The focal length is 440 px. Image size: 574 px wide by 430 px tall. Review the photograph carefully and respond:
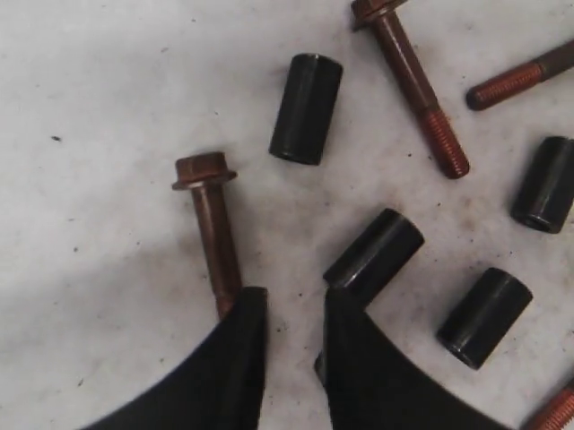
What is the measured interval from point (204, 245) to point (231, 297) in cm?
1.9

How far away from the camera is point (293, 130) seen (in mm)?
138

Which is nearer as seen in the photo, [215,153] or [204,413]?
[204,413]

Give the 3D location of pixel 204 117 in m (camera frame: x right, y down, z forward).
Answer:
(-0.027, -0.026, 0.146)

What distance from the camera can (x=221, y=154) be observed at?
136 millimetres

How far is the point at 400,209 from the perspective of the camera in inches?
6.44

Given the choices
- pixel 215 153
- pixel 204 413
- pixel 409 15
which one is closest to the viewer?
pixel 204 413

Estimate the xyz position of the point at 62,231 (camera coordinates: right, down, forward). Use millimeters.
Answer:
(-69, 11, 138)

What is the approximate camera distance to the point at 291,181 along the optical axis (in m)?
0.154

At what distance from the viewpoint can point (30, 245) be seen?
13.6cm

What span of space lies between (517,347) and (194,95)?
15.6 centimetres

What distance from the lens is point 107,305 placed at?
141 millimetres

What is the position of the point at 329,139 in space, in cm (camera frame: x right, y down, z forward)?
(1.5, -2.0, 15.7)

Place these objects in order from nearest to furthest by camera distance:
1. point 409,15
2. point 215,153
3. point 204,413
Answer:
point 204,413 < point 215,153 < point 409,15

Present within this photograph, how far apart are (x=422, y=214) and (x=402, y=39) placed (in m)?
0.063

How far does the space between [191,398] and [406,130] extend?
125mm

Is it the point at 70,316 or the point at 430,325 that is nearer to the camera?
the point at 70,316

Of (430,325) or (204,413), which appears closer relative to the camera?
(204,413)

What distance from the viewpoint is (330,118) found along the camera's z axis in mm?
144

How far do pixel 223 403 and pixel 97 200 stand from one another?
0.094 metres

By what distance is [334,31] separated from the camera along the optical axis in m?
0.156

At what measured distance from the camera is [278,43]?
0.151 m

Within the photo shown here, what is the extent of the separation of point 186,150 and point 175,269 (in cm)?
3.9
